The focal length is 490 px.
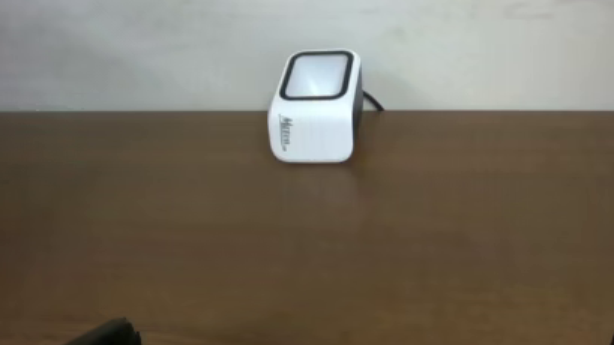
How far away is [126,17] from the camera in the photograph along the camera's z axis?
0.68 m

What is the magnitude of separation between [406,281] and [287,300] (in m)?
0.09

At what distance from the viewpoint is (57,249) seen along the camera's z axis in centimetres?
45.6

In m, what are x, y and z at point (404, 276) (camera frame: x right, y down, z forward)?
(0.073, 0.078, 0.357)

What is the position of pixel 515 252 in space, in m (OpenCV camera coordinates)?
(0.162, 0.062, 0.360)

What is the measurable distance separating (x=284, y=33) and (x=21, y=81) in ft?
1.39

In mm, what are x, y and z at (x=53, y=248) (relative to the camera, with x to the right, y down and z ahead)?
(-220, 67, 460)

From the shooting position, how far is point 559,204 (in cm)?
40.3

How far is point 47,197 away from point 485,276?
450 millimetres

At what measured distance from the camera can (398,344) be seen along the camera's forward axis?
0.30 m

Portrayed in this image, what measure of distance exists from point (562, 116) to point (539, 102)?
0.03m

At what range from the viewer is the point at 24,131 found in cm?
73.3

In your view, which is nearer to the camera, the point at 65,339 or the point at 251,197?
the point at 65,339

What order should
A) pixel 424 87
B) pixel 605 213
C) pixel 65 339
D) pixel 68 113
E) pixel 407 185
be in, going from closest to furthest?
1. pixel 65 339
2. pixel 605 213
3. pixel 407 185
4. pixel 424 87
5. pixel 68 113

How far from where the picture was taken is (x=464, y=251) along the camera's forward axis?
37.1 cm

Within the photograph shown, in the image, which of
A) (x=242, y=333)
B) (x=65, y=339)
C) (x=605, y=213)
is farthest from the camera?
(x=605, y=213)

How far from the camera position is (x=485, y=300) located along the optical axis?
12.70 inches

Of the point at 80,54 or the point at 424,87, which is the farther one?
the point at 80,54

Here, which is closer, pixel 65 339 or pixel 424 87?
pixel 65 339

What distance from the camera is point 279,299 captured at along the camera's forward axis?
0.36m

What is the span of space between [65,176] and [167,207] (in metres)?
0.17

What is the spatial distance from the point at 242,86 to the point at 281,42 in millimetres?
87

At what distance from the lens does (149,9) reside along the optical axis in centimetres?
66.0
